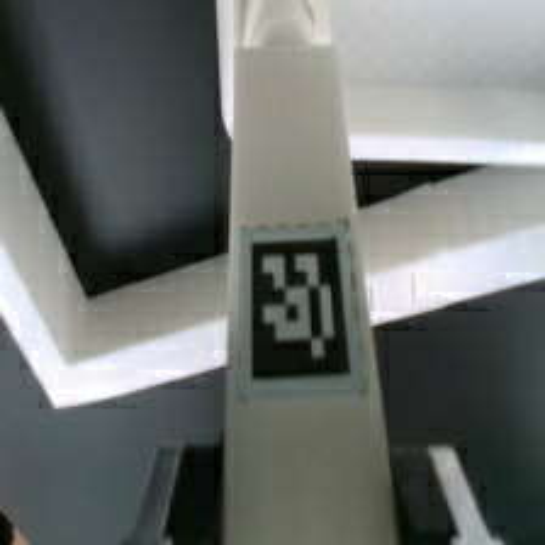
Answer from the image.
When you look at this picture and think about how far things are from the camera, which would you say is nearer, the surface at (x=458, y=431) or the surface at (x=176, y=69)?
The surface at (x=176, y=69)
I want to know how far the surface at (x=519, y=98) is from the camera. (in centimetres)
Roughly 17.1 centimetres
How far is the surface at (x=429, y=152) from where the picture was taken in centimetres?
Roughly 16.3 centimetres
